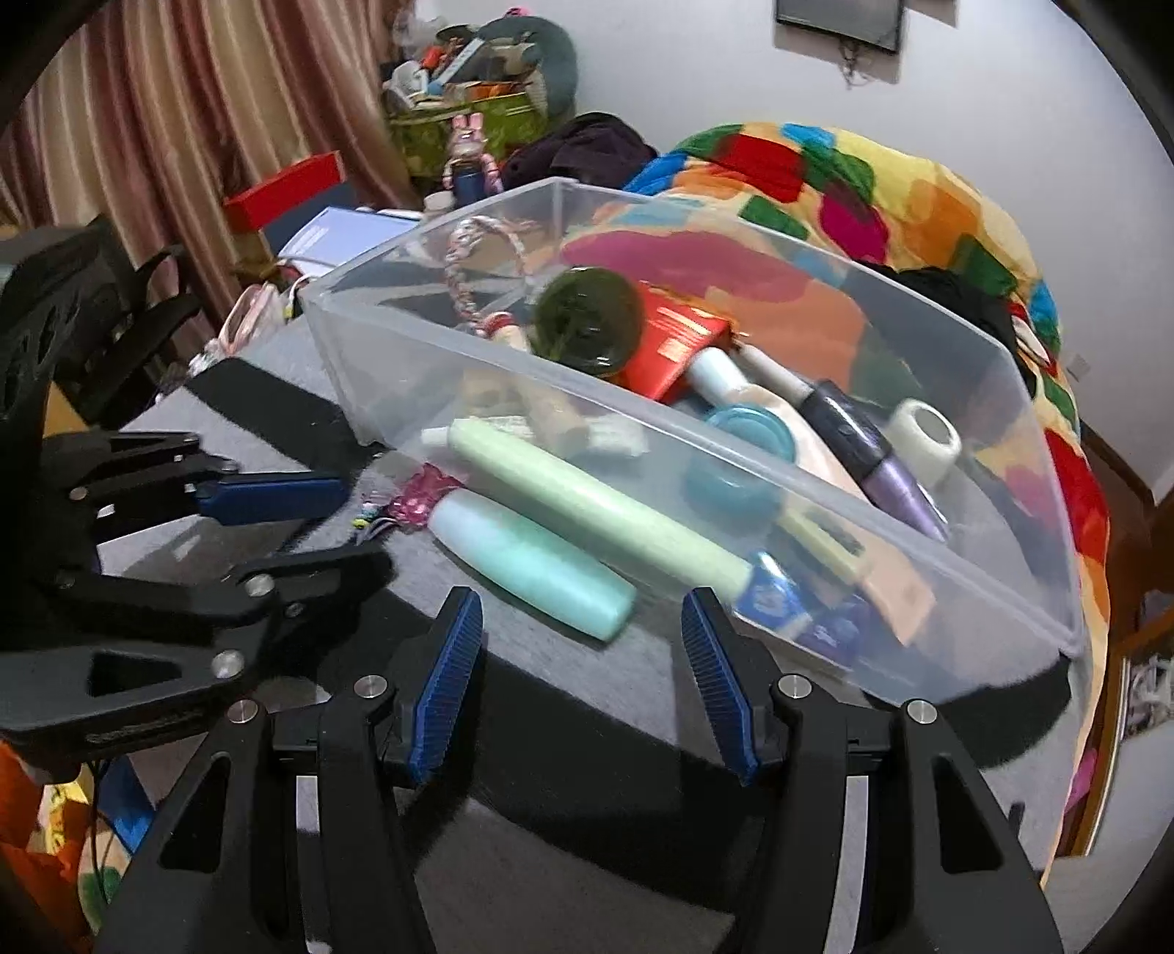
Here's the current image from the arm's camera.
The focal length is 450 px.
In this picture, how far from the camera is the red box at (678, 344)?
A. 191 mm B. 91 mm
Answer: A. 191 mm
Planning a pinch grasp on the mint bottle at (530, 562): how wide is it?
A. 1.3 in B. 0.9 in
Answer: B. 0.9 in
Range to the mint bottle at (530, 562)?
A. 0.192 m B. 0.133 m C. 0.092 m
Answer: B. 0.133 m
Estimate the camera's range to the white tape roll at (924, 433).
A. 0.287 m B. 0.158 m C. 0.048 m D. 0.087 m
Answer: B. 0.158 m
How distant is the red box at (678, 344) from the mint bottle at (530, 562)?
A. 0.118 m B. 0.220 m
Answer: A. 0.118 m
